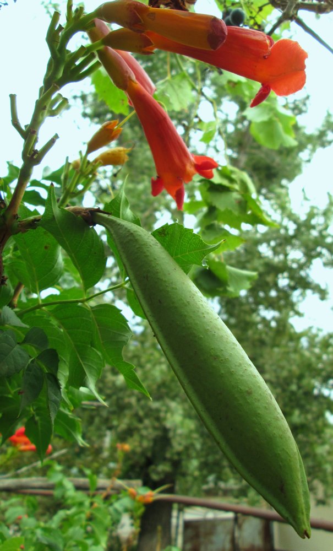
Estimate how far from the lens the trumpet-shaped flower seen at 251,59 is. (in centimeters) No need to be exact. 30 centimeters
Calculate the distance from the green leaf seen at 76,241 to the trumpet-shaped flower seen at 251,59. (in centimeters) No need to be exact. 10 centimeters
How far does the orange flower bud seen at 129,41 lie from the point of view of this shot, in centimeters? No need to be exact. 29 centimeters
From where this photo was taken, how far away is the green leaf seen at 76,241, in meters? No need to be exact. 0.28 meters
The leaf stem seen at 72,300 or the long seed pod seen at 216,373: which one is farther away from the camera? the leaf stem
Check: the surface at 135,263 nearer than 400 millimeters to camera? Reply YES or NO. YES
